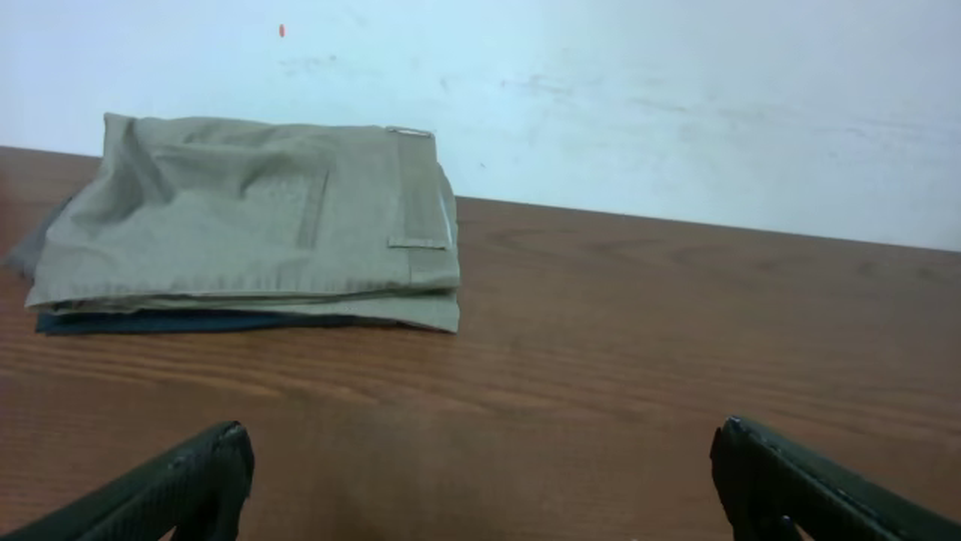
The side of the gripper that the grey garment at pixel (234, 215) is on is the left.
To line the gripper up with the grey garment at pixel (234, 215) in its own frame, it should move 19 cm to the left and 5 cm down.
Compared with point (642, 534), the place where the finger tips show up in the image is higher.
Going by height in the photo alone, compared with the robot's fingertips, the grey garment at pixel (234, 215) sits higher.
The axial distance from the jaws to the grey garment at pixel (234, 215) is 27 cm.
